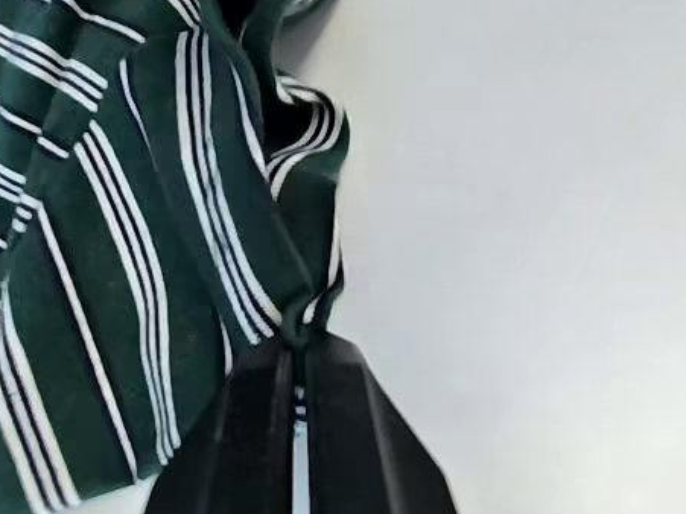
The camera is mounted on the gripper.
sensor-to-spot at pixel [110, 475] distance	14 centimetres
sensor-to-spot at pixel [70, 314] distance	14 centimetres
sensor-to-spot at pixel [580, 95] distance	17 centimetres
